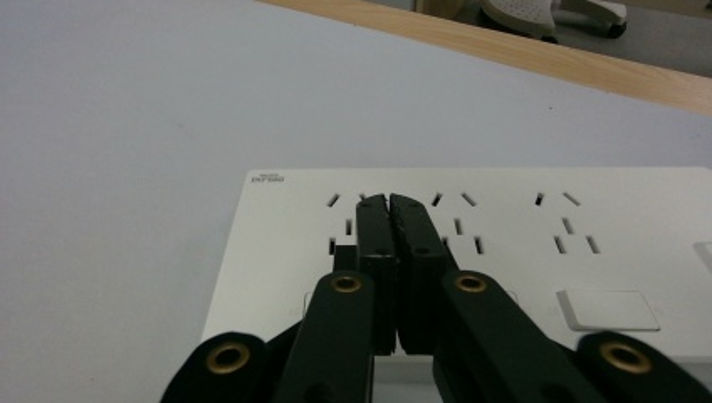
Input: Next: the point at (502, 81) or the white power strip @ (519, 252), which is closer to the camera?
Output: The white power strip @ (519, 252)
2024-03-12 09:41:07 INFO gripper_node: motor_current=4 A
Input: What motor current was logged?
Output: The logged motor current was 4 A.
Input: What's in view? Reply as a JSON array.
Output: ["black gripper", "white socket panel", "pale tabletop", "wooden edge", "chair base", "floor"]
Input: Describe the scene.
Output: A black two-fingered gripper reaches over a white panel with angled socket slots and switches. The panel lies on a pale surface with a light wooden edge. Part of a chair base can be seen on the floor beyond.
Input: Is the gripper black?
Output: Yes, it's black.
